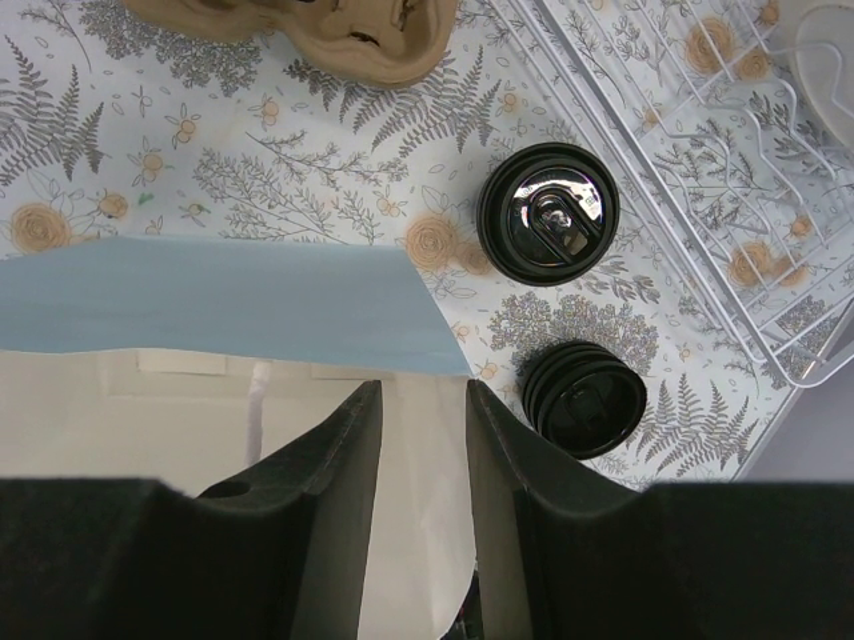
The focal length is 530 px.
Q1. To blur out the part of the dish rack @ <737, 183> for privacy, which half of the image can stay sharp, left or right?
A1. left

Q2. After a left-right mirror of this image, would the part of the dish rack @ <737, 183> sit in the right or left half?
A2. left

